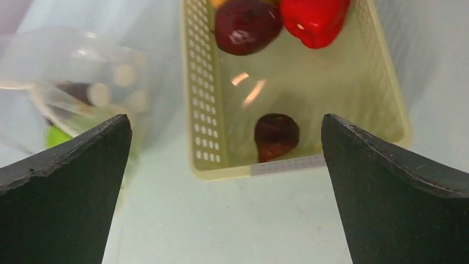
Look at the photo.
Is the small dark red wrinkled fruit at [276, 126] on the gripper's right or left side?
right

Is the basket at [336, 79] less than 7.1 inches from the gripper's fingertips? Answer yes or no.
no

how much left or right till im lined up with the dark red apple at [247, 16]
Measure in inches. Use signs: + is right.
+1

If the gripper moves 6.8 inches in the direction it points, is it still short of the small dark red wrinkled fruit at [276, 126], or not? Answer yes or no.
no

